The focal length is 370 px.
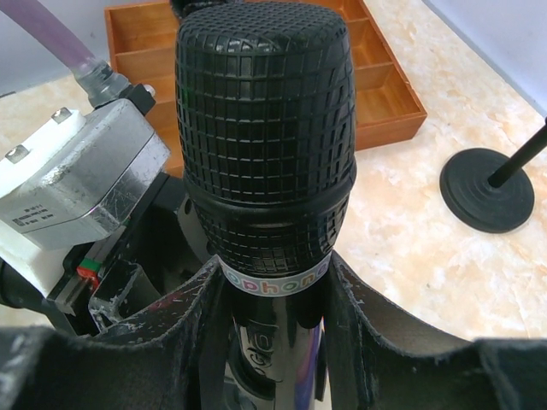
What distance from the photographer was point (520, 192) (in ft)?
1.347

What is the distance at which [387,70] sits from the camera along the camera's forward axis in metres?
0.457

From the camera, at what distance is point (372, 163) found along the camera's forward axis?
1.439ft

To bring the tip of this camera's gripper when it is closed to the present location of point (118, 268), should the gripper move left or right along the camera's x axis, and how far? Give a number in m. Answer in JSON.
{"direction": "left", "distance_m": 0.062}

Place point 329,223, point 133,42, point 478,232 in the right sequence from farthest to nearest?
point 133,42, point 478,232, point 329,223

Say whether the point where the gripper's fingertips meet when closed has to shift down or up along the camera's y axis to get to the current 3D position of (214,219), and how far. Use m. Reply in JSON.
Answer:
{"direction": "up", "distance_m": 0.018}

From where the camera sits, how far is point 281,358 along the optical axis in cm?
12.4

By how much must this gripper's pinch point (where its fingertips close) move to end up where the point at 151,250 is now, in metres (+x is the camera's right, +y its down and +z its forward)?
(-0.058, -0.001, 0.022)

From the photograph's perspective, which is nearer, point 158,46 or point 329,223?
point 329,223

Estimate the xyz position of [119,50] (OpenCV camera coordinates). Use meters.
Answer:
(-0.187, -0.187, 0.455)

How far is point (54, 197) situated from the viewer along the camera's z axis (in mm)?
96

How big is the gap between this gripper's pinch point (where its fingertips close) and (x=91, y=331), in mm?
80

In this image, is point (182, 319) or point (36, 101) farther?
point (36, 101)

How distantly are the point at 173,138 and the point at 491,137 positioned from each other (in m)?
0.396

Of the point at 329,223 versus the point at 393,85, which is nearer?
the point at 329,223

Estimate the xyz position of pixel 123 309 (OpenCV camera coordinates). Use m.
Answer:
(-0.056, 0.039, 0.139)

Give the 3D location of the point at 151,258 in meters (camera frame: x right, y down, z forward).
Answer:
(-0.056, 0.025, 0.172)

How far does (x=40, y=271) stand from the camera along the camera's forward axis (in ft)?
0.413

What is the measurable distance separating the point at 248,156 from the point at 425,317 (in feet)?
1.154

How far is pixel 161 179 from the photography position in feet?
0.566

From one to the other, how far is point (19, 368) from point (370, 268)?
0.377 m

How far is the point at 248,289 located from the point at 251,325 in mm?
18

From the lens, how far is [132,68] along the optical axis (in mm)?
444

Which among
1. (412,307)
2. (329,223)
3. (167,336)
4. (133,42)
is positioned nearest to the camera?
(167,336)

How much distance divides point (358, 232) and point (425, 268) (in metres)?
0.080

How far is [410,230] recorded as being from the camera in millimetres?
405
